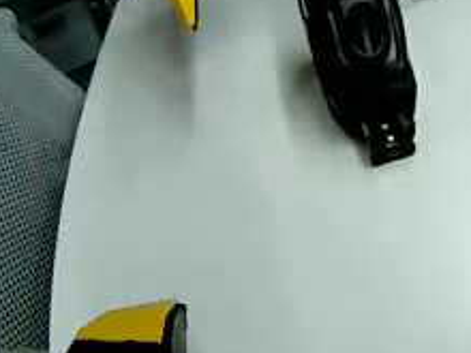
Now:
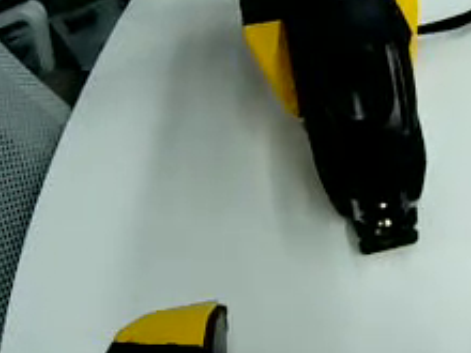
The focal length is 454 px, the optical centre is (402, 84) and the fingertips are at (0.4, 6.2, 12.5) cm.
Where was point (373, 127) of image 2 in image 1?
[377, 62]
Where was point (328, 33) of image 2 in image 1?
out of view
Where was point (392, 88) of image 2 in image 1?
[389, 32]
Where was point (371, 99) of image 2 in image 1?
[374, 39]
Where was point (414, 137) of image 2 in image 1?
[407, 70]
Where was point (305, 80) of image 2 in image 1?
[317, 31]
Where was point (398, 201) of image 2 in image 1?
[397, 120]
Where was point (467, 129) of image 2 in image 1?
[439, 87]
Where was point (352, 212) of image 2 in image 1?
[362, 133]
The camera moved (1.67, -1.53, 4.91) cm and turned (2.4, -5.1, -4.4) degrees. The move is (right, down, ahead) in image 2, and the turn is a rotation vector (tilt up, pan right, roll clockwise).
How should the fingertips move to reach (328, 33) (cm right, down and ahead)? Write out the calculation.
In image 1: out of view, so can't triangulate
Depth by eye ≈ 16.0 cm
Right of the camera = (x - centre x) * depth / focal length = (328 - 402) * 16.0 / 454 = -2.6 cm
Down from the camera = (y - centre y) * depth / focal length = (33 - 84) * 16.0 / 454 = -1.8 cm
From the fingertips = (right, down, depth) - fingertips = (-2.6, -1.8, 16.0) - (0.4, 6.2, 12.5) = (-3.0, -8.0, 3.5) cm
Would closing now pinch that exact spot? no
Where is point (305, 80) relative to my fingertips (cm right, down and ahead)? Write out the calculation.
In image 1: (317, 31)
Lens distortion: small
With the camera's turn undone = (317, 31) rotated by (-2.4, 5.1, 4.4) degrees = (362, 46)
Parallax in x = 362 - 305 = 57 px
Pixels from centre = 362 - 402 = -40 px
Depth = (focal length * move right - pixels from centre * move ahead) / parallax = (454 * 1.67 - (-40) * 4.91) / 57 = (758.18 - (-196.4)) / 57 = 954.58 / 57 = 16.7 cm
Right of the camera = (x - centre x) * depth / focal length = (305 - 402) * 16.7 / 454 = -3.6 cm
Down from the camera = (y - centre y) * depth / focal length = (80 - 84) * 16.7 / 454 = -0.1 cm
From the fingertips = (right, down, depth) - fingertips = (-3.6, -0.1, 16.7) - (0.4, 6.2, 12.5) = (-4.0, -6.3, 4.2) cm
Would closing now pinch that exact spot? no
